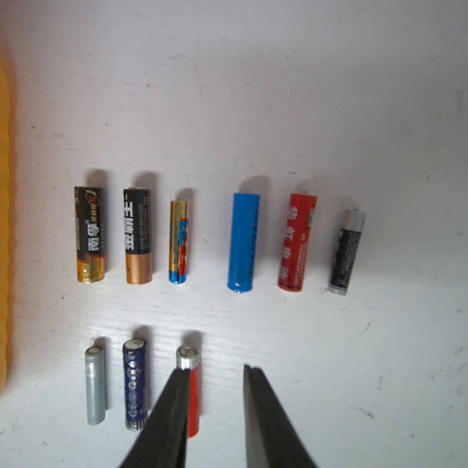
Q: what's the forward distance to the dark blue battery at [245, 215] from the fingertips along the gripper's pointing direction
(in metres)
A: Estimated 0.060 m.
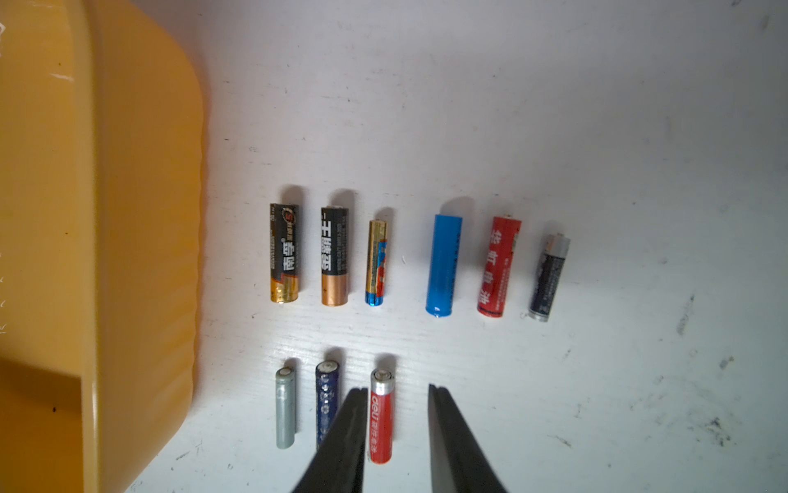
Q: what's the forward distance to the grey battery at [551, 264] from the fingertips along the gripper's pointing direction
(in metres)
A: Estimated 0.057 m.
